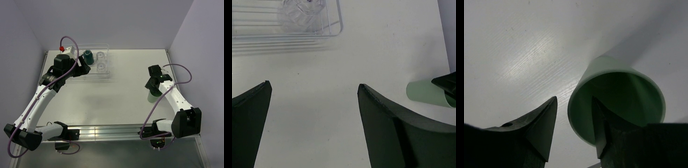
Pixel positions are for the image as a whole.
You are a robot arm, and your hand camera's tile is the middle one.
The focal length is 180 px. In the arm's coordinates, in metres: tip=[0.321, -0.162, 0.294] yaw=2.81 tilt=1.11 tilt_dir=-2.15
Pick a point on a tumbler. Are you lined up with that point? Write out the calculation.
Tumbler: at (302, 0)
Spot straight below the gripper: (261, 92)
Offset right in the picture ≈ 0.047 m
Offset up in the picture ≈ 0.172 m
Picture right, in the arm's axes = (cos(yaw), sin(yaw)) = (cos(2.81), sin(2.81)) = (-0.946, 0.326)
Picture up, in the arm's axes = (-sin(yaw), cos(yaw)) = (-0.326, -0.946)
Move = offset right · picture right + offset up · picture up = 0.047 · (-0.946, 0.326) + 0.172 · (-0.326, -0.946) = (-0.101, -0.147) m
Goal = tip + move = (0.321, -0.162) + (-0.101, -0.147) = (0.220, -0.309) m
Distance to move = √((-0.101)² + (-0.147)²) = 0.178 m
Lined up (within 0.02 m)? 0.178 ≥ 0.02, so no
